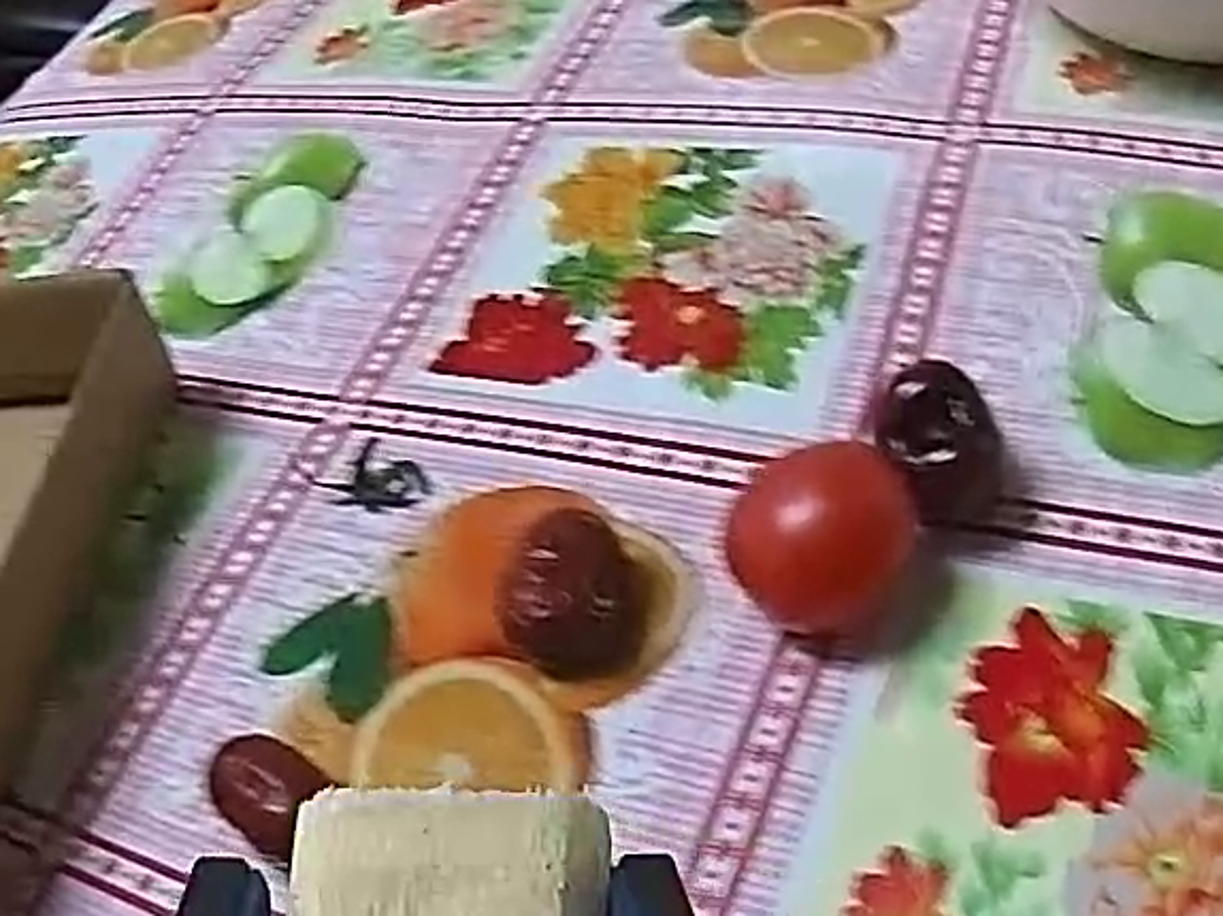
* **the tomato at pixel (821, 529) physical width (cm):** 3
